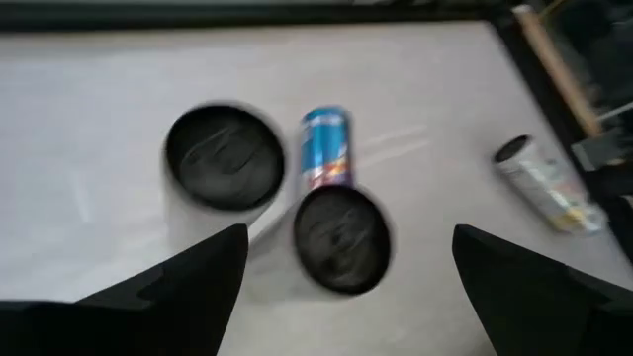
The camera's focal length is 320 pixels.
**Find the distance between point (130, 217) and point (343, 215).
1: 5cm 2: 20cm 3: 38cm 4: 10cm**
2: 20cm

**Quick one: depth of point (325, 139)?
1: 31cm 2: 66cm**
1: 31cm

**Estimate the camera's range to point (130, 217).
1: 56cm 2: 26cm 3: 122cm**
2: 26cm

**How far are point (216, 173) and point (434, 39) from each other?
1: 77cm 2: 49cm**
2: 49cm

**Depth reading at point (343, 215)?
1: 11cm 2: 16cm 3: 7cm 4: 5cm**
2: 16cm

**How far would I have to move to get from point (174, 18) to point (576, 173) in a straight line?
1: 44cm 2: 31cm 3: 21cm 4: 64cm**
4: 64cm

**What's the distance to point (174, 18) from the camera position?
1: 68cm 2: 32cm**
2: 32cm

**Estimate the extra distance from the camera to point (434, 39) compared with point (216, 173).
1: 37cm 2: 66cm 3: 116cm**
1: 37cm

